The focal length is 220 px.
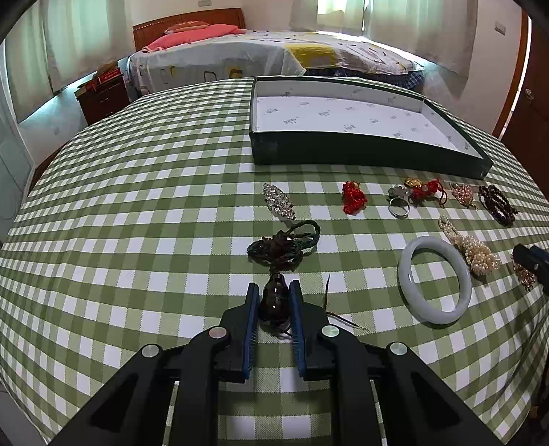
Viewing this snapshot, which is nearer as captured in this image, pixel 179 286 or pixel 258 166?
pixel 179 286

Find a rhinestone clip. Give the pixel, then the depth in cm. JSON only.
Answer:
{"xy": [279, 201], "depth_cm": 16.5}

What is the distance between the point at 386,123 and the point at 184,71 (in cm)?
102.5

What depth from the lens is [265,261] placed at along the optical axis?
0.460ft

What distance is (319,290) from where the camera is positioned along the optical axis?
0.129m

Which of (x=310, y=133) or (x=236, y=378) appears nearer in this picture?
(x=236, y=378)

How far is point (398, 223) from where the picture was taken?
16.2cm

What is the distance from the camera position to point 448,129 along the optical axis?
27.1 centimetres

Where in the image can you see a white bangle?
(435, 280)

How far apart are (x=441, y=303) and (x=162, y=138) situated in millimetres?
345

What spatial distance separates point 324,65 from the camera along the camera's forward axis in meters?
0.581

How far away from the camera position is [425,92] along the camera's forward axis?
1.228m

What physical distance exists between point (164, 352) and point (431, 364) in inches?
5.74

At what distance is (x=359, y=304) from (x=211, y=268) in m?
0.096

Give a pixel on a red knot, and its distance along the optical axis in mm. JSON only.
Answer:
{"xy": [353, 198], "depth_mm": 167}

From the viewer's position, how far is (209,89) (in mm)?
375

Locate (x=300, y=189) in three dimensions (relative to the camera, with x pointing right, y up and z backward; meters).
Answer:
(0.022, 0.028, -0.184)

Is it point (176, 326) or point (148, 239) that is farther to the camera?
point (148, 239)

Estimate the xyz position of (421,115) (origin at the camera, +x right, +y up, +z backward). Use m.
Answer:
(0.289, 0.216, -0.332)

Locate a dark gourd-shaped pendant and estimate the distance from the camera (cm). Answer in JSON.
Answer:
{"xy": [274, 303], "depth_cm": 11.0}

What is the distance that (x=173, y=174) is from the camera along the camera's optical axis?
0.658 feet

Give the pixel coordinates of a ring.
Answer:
[399,209]
